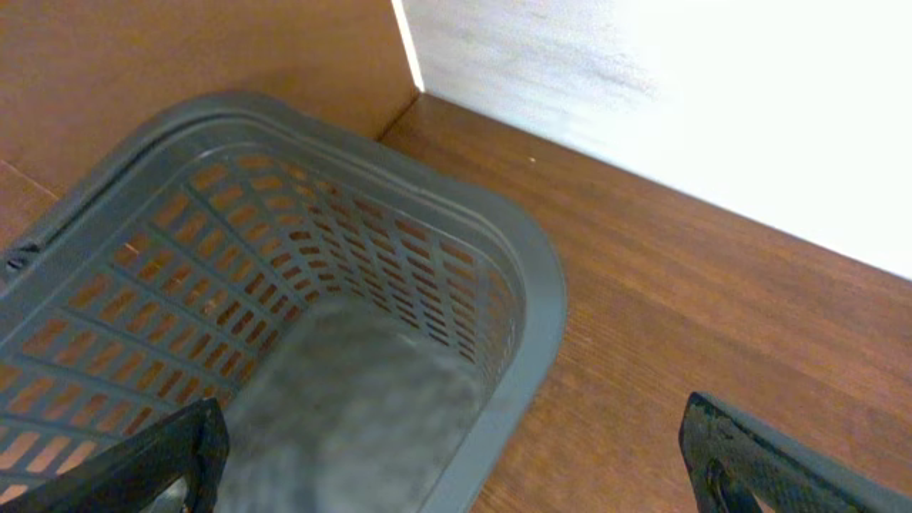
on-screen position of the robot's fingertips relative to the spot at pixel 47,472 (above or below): above
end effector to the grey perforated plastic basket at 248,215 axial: 30.1 cm
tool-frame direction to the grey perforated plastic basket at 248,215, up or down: down
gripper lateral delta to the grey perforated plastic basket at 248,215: 18.0 cm to the left
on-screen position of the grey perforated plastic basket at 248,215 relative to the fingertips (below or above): above
